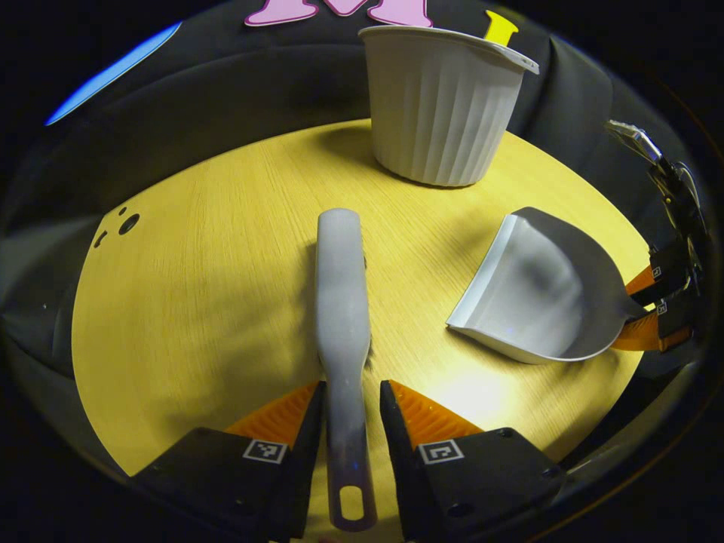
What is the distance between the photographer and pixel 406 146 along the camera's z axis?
218mm

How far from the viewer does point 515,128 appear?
50.6 centimetres

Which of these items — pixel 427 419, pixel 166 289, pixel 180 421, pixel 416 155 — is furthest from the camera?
pixel 416 155

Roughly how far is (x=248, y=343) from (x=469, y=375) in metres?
0.162

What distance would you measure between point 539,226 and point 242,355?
1.032ft

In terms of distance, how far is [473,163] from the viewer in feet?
0.711

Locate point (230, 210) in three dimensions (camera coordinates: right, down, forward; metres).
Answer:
(-0.149, -0.079, 0.237)

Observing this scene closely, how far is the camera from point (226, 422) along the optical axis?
122mm

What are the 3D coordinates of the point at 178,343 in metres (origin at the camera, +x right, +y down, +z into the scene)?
(-0.157, 0.069, 0.154)

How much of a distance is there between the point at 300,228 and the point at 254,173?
14.6 centimetres

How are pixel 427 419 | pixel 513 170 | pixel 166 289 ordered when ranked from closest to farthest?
pixel 427 419, pixel 166 289, pixel 513 170

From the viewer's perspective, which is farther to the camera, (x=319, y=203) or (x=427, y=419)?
(x=319, y=203)

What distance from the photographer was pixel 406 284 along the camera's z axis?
0.185 metres

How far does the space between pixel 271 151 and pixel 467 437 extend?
0.418 meters

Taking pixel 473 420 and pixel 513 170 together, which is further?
pixel 513 170

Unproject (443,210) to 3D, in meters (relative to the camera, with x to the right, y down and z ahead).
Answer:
(0.084, -0.073, 0.234)

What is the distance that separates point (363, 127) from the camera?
357mm

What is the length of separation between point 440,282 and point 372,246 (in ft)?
0.224

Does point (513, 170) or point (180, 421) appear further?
point (513, 170)

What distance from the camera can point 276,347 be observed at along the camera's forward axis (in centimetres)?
15.7

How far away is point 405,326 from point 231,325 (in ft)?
0.439

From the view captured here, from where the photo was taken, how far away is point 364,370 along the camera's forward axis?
0.150 meters

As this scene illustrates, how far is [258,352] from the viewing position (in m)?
0.154
